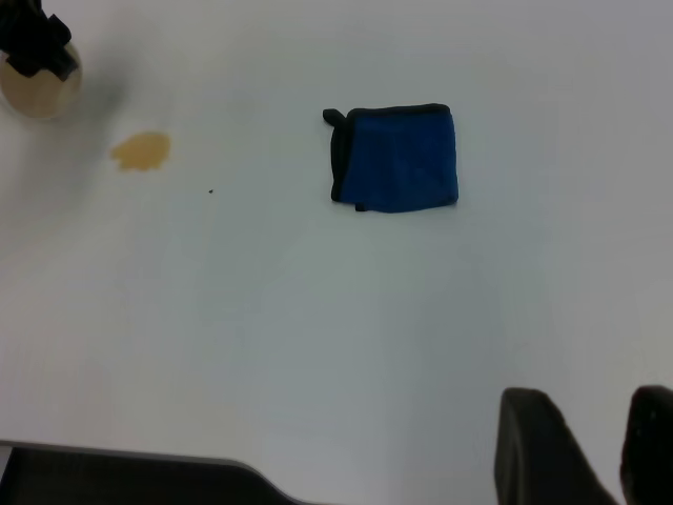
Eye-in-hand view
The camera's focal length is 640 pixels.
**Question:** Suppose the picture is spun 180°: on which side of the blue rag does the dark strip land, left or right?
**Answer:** right

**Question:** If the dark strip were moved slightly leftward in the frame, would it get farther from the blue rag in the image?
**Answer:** yes

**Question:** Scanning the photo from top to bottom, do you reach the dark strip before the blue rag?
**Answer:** no

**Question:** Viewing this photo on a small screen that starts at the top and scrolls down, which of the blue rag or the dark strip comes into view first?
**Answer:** the blue rag

